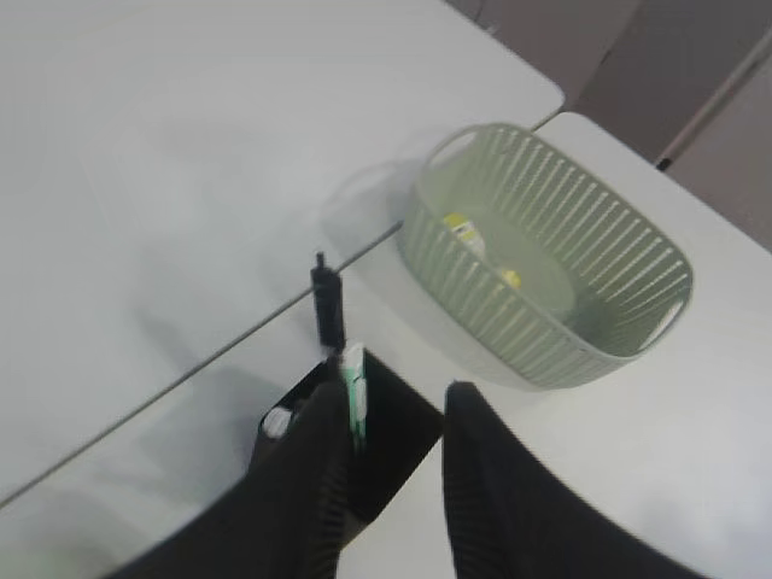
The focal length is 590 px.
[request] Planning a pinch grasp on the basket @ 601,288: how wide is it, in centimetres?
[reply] Something like 21.2 cm.
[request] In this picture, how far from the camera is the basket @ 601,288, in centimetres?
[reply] 53.4 cm.
